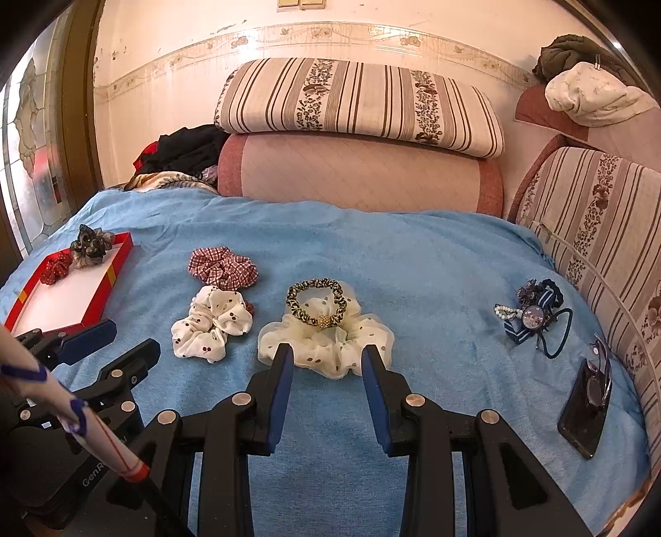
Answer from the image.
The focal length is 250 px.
| pixel <274, 329> depth estimate | 241 mm |
| d(pixel <267, 128>, pixel <241, 266>) | 423 mm |
| pixel <241, 266> z-depth | 312 mm |
| lens-to-pixel <414, 350> distance | 259 mm |
